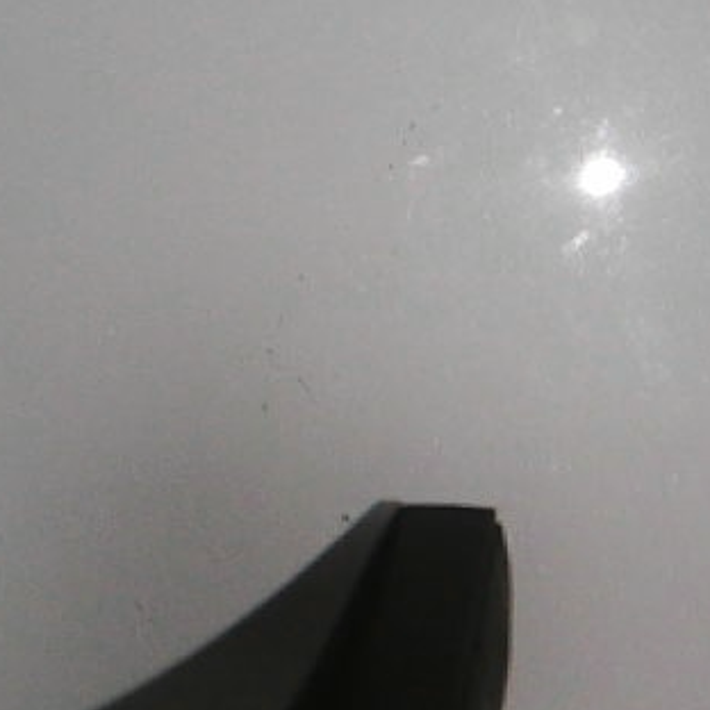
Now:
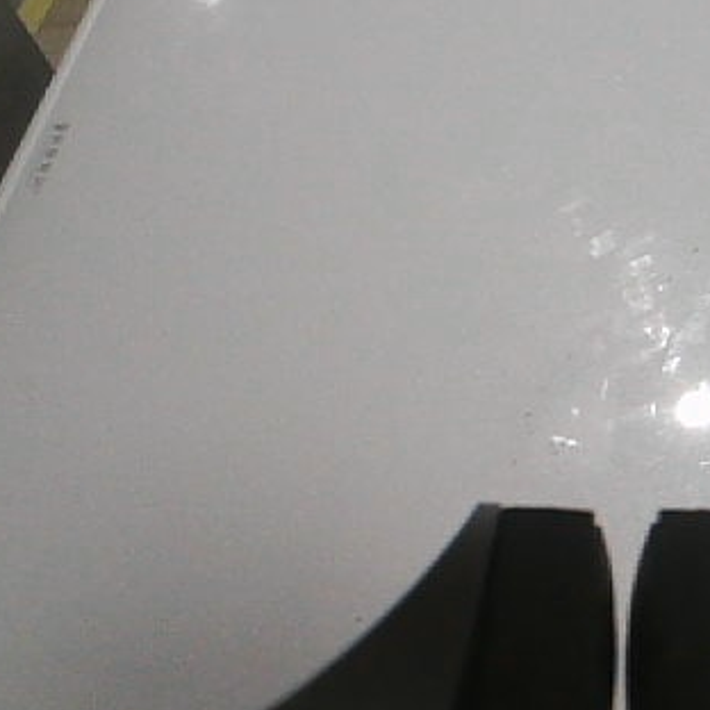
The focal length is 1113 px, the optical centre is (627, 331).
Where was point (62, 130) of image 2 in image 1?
out of view
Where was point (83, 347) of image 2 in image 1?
out of view
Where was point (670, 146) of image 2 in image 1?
[354, 4]
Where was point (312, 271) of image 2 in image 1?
out of view
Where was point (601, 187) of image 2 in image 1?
[289, 71]
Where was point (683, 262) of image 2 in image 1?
[392, 140]
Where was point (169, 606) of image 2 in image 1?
out of view
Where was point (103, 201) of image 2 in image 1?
out of view
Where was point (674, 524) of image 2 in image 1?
on the gripper
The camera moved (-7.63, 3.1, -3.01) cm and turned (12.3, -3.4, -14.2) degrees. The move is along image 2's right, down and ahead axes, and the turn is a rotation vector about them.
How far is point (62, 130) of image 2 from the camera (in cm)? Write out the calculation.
Same point in image 1: out of view, so can't triangulate
Depth ≈ 53.9 cm
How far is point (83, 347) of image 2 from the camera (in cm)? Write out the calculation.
Same point in image 1: out of view, so can't triangulate
Depth ≈ 46.3 cm
